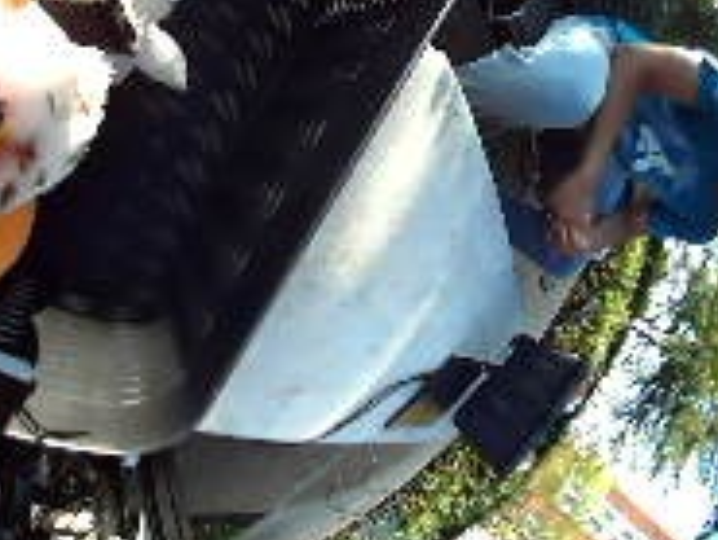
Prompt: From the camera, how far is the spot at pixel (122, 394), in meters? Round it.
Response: approx. 0.14 m

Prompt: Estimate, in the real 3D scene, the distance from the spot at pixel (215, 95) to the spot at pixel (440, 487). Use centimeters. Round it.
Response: approx. 482 cm

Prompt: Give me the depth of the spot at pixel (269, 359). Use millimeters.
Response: approx. 348 mm

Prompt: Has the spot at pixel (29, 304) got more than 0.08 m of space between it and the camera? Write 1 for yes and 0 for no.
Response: 1

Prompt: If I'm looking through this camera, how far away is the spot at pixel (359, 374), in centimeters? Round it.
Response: approx. 49 cm

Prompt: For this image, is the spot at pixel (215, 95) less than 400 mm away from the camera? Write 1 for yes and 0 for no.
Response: 1

